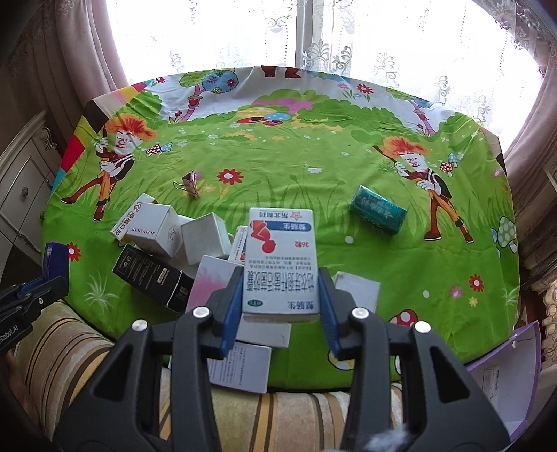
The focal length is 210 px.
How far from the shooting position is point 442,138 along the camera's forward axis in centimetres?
36.2

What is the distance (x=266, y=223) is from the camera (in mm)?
127

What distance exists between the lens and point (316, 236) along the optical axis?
24.8cm

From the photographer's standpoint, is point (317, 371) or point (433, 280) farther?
point (433, 280)

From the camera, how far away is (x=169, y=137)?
0.386 m

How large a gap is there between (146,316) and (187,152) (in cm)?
28.0

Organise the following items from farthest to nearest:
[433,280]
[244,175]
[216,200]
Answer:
1. [244,175]
2. [216,200]
3. [433,280]

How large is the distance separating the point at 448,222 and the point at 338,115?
314 mm

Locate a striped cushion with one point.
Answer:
[279,410]

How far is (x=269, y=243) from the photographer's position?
119mm

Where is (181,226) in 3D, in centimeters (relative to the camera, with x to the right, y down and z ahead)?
(-10.2, 1.0, 20.1)

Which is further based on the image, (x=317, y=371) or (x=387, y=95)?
(x=387, y=95)

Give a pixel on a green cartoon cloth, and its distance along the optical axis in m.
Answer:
[279, 167], 0.320 m

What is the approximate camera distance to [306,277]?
0.361ft

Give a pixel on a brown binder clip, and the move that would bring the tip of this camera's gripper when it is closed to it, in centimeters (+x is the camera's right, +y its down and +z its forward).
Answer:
(190,184), offset (-12.2, -7.8, 13.3)

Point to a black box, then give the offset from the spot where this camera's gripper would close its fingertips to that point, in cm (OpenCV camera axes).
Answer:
(151,275), offset (-12.6, 2.0, 4.4)

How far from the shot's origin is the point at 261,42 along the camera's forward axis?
48.5 cm

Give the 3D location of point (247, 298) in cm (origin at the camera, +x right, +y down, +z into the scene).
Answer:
(-1.7, 4.1, 10.1)

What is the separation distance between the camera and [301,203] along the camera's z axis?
0.277 m

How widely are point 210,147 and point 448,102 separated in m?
0.738

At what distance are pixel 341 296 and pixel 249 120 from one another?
1.346 feet

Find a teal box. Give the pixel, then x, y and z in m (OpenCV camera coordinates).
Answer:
(378, 212), at (0.117, -0.005, 0.242)
